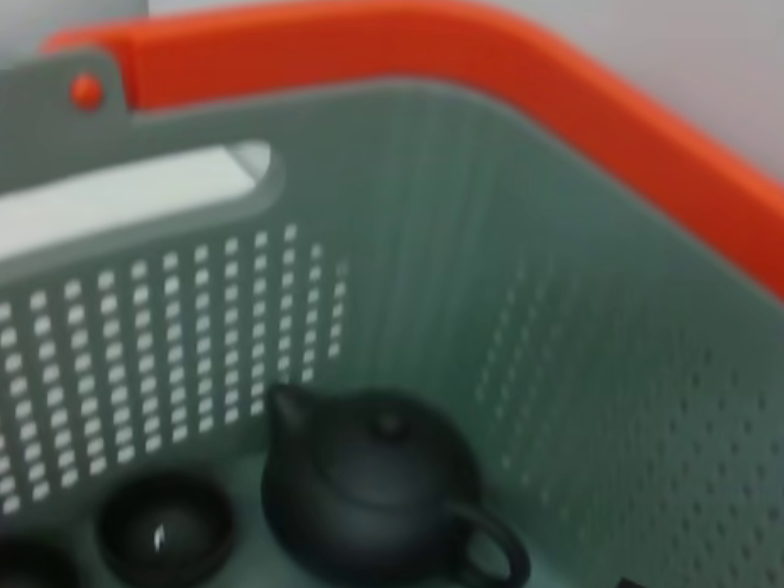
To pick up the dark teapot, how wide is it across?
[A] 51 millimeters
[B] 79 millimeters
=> B
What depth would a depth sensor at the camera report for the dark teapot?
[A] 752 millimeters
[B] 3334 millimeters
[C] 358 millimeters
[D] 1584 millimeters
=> C
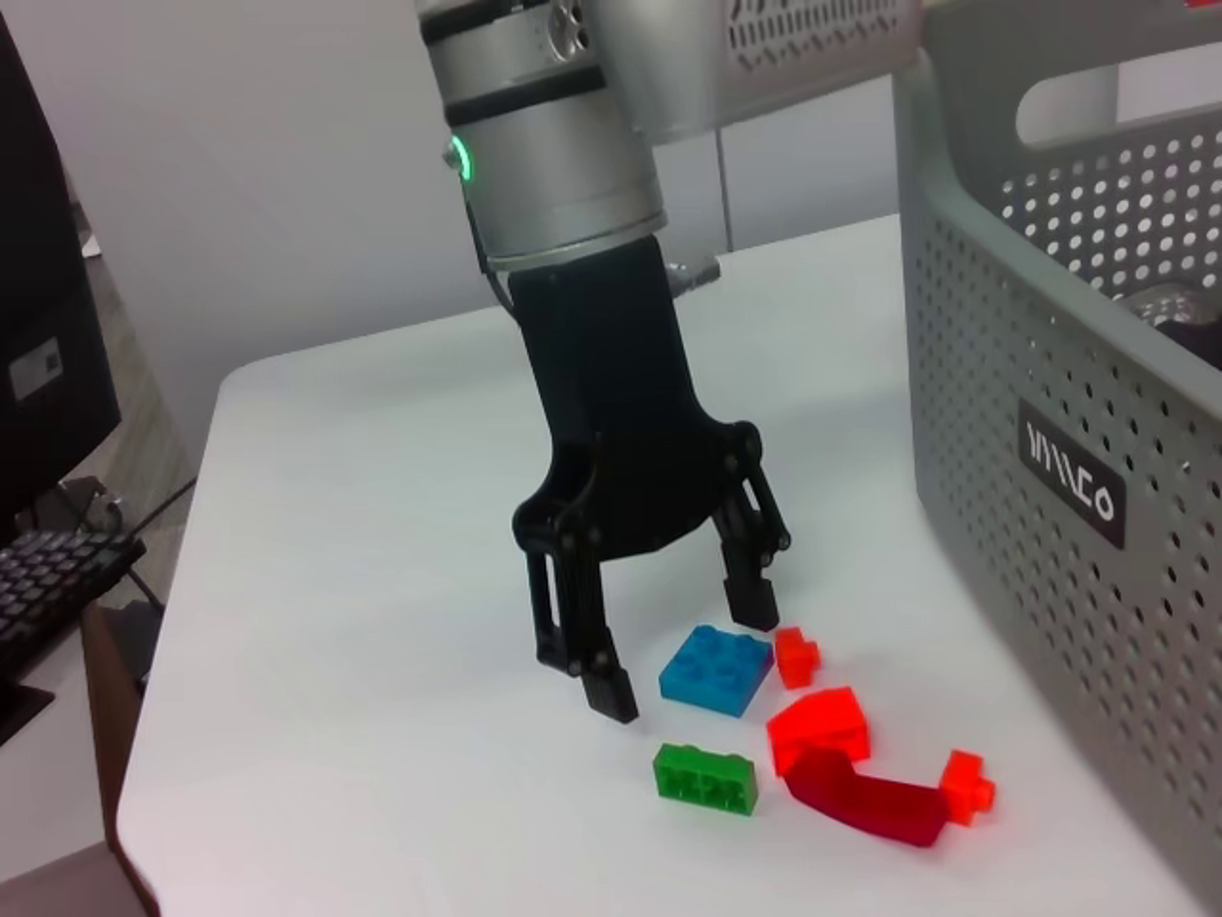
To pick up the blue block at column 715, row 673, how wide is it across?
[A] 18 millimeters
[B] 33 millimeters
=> B
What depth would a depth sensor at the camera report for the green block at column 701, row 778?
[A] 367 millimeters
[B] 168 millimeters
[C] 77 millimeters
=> A
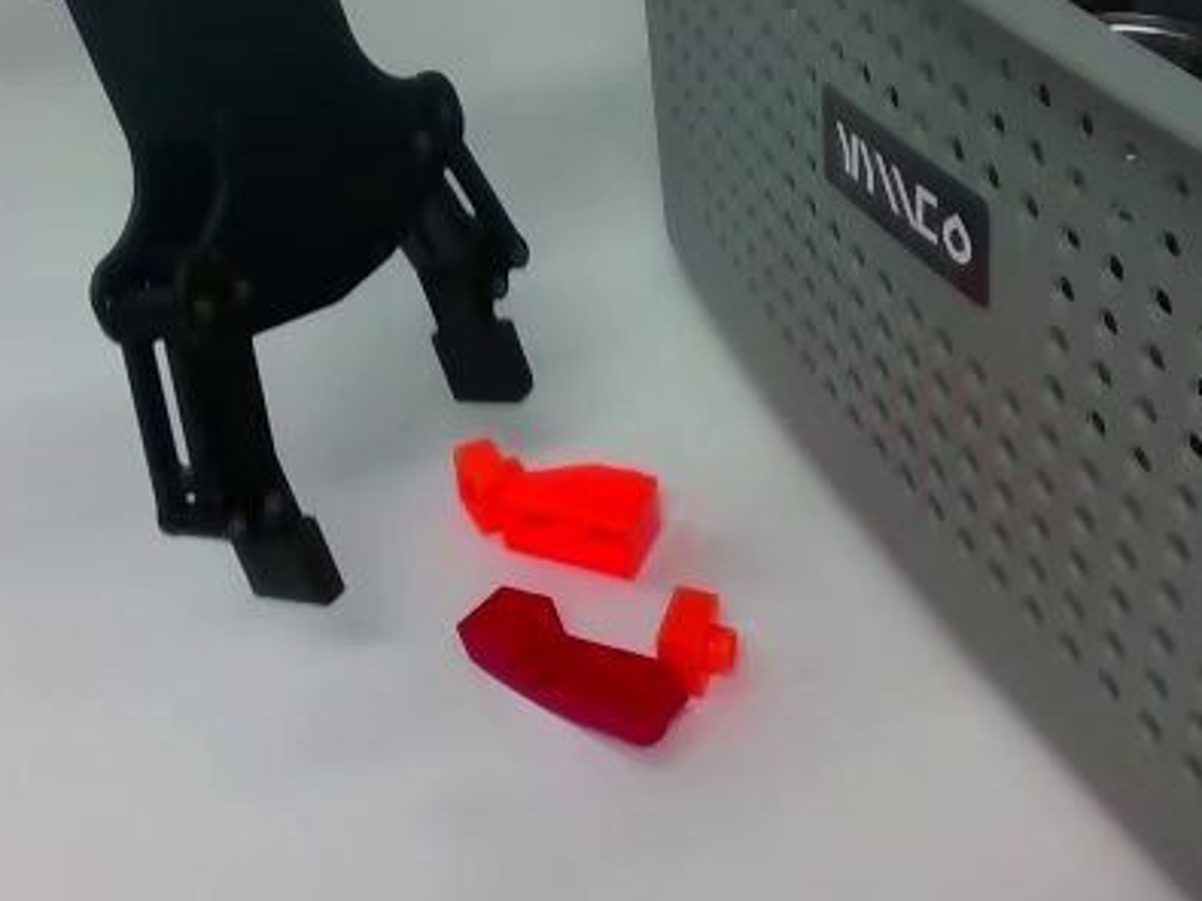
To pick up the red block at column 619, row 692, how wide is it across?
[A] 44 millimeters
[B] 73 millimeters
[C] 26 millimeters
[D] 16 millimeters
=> D
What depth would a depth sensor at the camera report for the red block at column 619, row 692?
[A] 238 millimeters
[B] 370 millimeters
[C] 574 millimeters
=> B
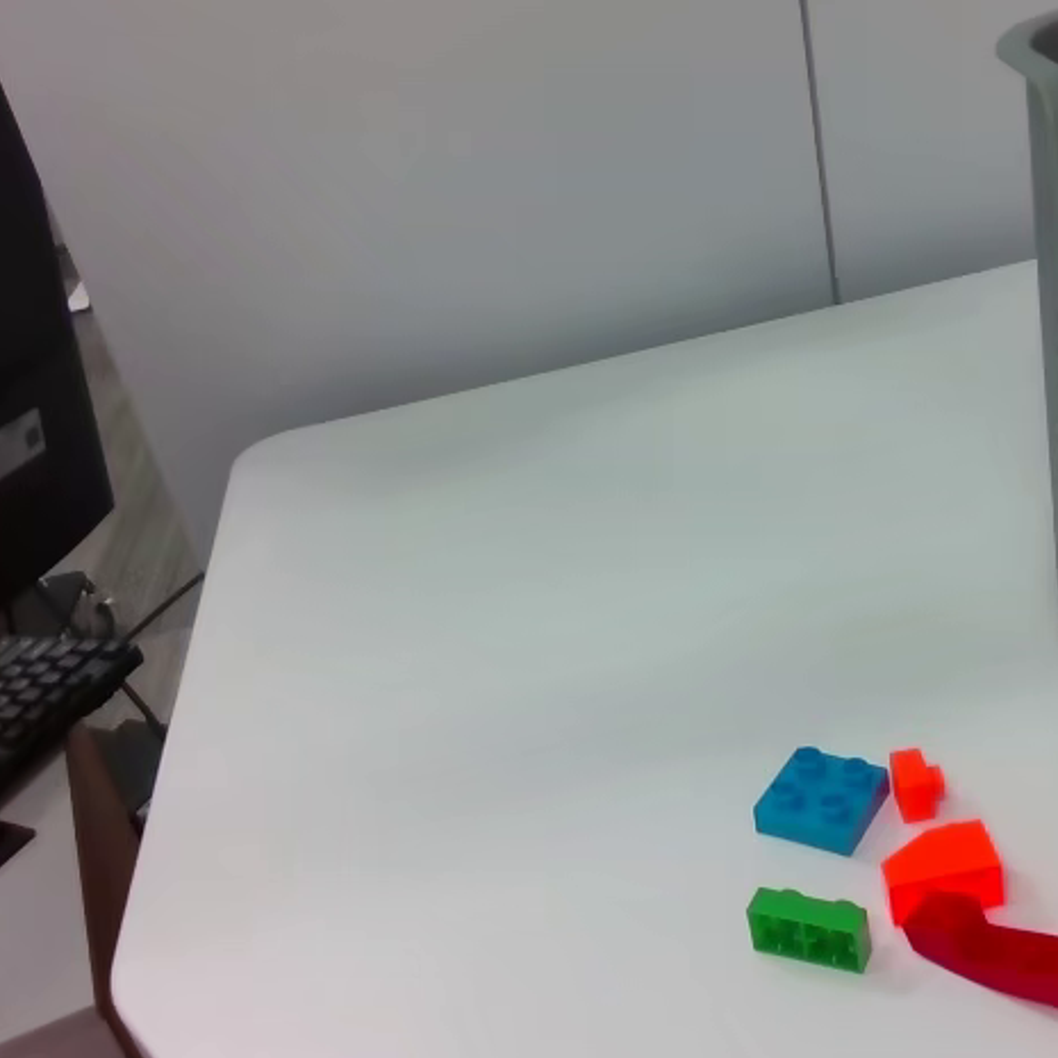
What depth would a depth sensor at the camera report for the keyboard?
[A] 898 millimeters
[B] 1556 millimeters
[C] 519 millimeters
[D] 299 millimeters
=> A
